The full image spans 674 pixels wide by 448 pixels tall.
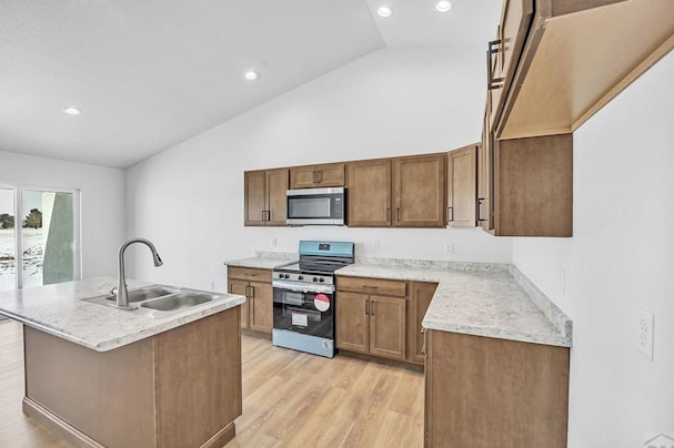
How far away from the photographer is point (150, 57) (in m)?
2.97

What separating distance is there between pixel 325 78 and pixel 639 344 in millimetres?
3838

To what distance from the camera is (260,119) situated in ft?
14.2

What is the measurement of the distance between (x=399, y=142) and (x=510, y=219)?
214 centimetres

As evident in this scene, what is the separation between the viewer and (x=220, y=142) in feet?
15.3

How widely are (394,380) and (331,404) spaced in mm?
677

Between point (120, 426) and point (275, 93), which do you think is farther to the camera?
point (275, 93)

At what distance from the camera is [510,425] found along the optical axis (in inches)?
58.2

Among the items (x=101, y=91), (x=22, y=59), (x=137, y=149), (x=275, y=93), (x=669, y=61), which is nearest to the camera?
(x=669, y=61)

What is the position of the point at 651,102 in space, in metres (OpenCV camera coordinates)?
(0.84, -0.33, 0.85)

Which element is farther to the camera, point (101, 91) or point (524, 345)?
point (101, 91)

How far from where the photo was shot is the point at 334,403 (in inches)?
97.2

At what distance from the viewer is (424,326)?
1.61 meters

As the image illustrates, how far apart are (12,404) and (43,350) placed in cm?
83

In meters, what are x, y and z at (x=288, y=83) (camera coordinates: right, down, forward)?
(-0.62, -1.77, 3.93)

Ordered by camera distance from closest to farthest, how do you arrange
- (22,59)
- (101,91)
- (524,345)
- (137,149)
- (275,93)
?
1. (524,345)
2. (22,59)
3. (101,91)
4. (275,93)
5. (137,149)

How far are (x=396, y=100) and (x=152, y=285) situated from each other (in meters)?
3.02

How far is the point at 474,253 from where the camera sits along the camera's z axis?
319cm

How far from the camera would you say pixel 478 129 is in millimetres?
3201

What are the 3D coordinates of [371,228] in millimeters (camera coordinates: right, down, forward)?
(402, 58, 3667)

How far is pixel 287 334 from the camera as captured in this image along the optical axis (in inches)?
136

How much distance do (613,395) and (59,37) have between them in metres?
4.09

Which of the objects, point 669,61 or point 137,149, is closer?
point 669,61
